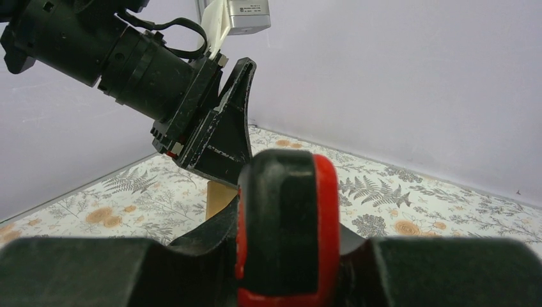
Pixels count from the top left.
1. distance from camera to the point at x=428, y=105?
55.7 centimeters
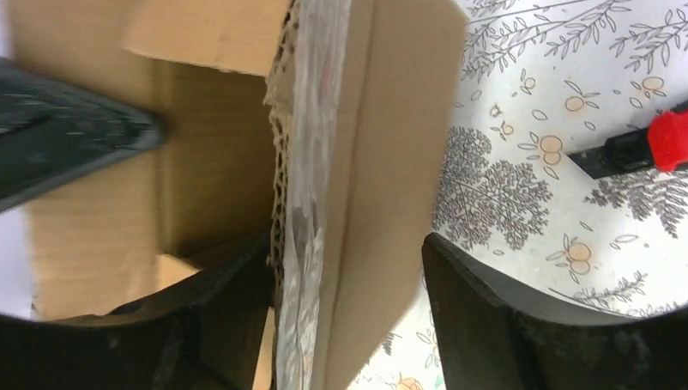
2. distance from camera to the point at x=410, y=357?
24.2 centimeters
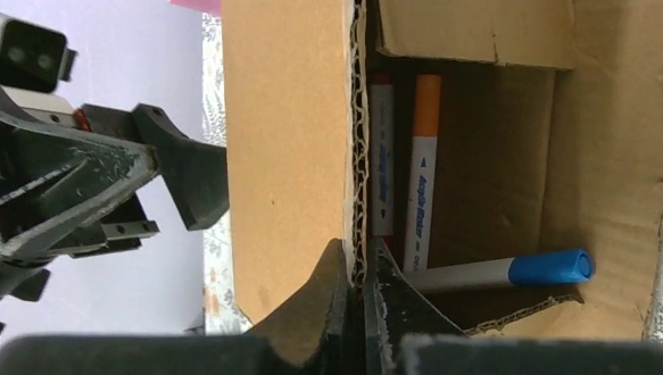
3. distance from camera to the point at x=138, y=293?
72.7 centimeters
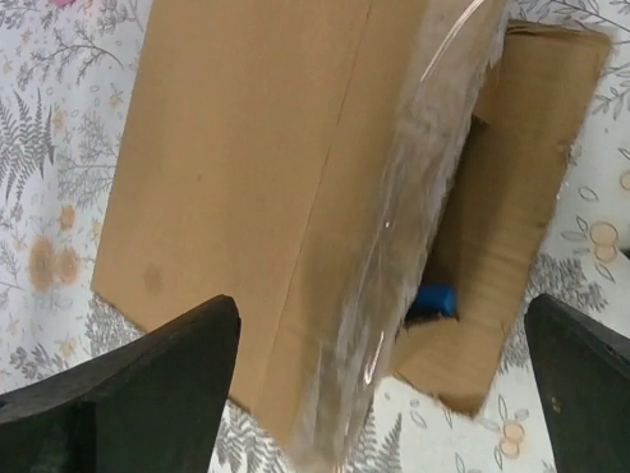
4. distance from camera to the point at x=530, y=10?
23.4 centimeters
